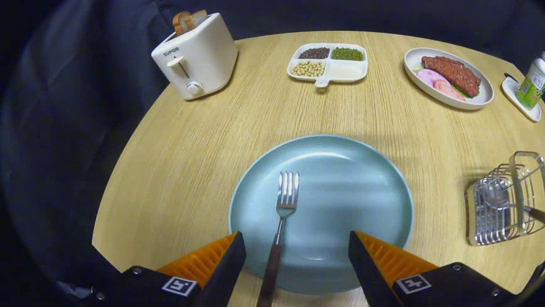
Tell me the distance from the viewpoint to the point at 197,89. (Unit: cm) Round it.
39
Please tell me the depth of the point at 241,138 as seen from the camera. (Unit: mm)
319
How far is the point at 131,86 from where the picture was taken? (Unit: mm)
716
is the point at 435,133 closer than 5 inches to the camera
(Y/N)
N.
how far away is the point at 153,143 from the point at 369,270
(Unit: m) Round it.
0.44
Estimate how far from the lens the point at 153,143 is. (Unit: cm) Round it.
38
